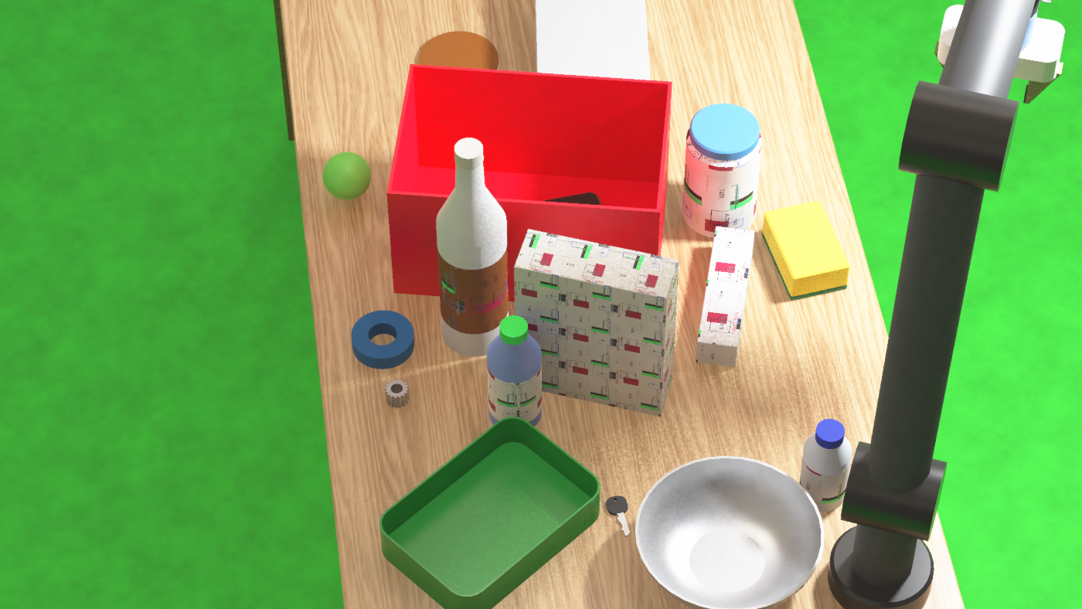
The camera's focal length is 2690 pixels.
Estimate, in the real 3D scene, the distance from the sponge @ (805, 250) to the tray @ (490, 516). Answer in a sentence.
The direct distance between the sponge @ (805, 250) and the tray @ (490, 516) works out to 49 cm.

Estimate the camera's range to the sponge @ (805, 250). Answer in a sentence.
The sponge @ (805, 250) sits 306 cm from the camera.

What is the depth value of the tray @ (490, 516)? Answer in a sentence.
The distance between the lens and the tray @ (490, 516) is 287 cm.

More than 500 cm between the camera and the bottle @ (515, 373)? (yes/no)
No.

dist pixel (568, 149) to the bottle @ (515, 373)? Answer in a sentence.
Taking depth into account, pixel (568, 149) and the bottle @ (515, 373) are 39 cm apart.

